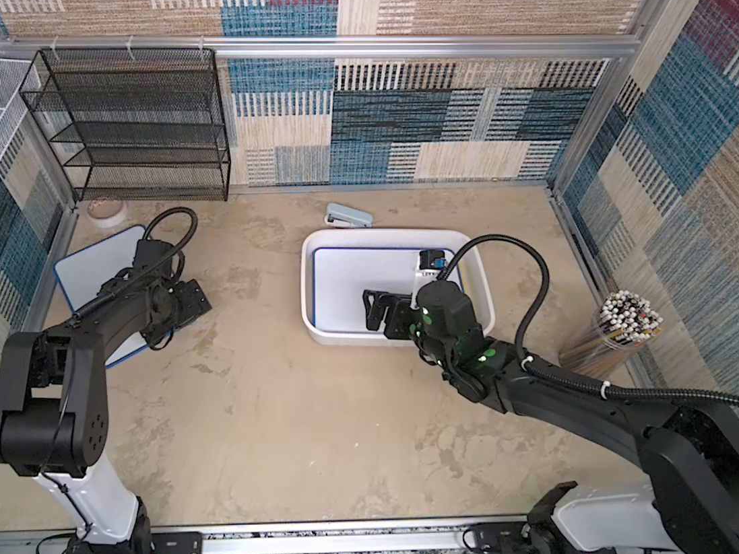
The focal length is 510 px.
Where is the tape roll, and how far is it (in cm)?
(102, 211), 119.2 cm
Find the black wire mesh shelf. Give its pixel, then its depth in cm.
(123, 124), 111.8 cm
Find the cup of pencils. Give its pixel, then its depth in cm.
(623, 321), 78.9 cm
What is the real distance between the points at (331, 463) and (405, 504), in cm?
12.9
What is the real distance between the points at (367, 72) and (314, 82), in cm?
11.0
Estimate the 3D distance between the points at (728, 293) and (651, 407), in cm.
45.6
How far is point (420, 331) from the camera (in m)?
0.746
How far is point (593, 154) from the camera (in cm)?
113.7
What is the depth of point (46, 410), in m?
0.490
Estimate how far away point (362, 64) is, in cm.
103.0
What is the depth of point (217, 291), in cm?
105.0
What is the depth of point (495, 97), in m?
1.095
